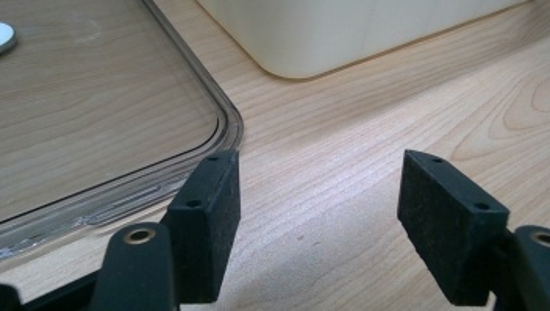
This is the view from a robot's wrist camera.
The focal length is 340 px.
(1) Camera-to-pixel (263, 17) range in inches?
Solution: Relative to the camera, pixel (263, 17) sits at a depth of 6.8 inches.
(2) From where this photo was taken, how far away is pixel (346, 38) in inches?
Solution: The distance from the camera to pixel (346, 38) comes out to 7.3 inches.
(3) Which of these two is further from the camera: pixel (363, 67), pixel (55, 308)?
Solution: As for pixel (363, 67) and pixel (55, 308), the farther away is pixel (363, 67).
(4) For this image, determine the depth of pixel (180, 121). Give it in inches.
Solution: Pixel (180, 121) sits 6.7 inches from the camera.
